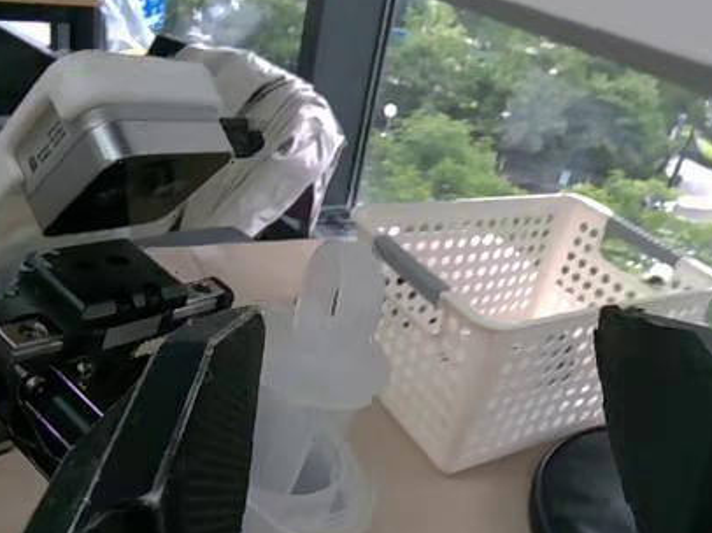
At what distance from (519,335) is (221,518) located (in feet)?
1.136

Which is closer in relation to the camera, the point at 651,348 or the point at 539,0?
the point at 651,348

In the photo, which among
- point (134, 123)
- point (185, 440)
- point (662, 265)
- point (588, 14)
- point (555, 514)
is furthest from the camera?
point (588, 14)

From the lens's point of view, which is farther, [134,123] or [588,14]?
[588,14]

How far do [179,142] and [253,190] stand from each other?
0.885m

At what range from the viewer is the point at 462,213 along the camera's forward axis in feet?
1.817

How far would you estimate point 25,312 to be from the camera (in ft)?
0.618

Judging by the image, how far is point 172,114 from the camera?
17.6cm

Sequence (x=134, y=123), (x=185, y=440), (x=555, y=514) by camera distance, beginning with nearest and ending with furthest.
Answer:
(x=185, y=440)
(x=134, y=123)
(x=555, y=514)

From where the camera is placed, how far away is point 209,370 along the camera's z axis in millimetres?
78

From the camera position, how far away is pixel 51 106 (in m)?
0.167

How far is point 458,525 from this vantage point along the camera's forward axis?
405 mm

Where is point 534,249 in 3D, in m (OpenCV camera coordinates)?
(0.156, -0.014, 0.607)

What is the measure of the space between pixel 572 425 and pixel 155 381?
462 millimetres

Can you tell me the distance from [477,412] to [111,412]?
0.371 metres

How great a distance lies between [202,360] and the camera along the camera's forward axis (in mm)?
78

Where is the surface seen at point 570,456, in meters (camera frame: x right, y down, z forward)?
(0.141, 0.125, 0.445)

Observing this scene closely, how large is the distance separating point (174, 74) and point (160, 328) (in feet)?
0.243

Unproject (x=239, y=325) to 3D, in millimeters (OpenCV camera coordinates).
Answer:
(-15, 8, 90)

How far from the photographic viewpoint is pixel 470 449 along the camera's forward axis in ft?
1.427

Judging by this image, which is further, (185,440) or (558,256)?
(558,256)

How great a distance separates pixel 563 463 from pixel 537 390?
5.1 centimetres

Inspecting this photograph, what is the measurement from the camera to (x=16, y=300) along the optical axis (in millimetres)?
191
